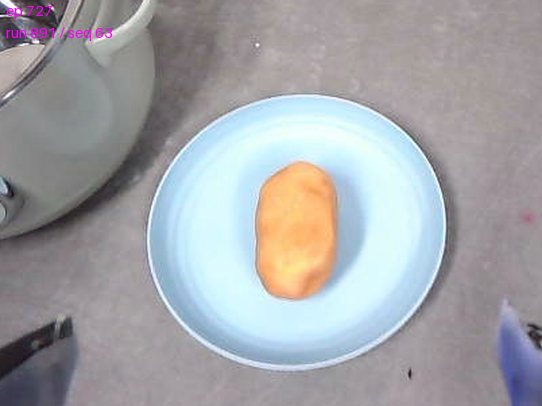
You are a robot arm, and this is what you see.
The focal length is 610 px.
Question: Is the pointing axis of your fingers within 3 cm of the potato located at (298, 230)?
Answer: No.

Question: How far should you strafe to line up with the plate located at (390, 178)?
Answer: Right 6.9 cm.

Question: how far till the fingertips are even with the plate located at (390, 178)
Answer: 29.1 cm.

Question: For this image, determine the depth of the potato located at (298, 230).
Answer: 36.5 cm.

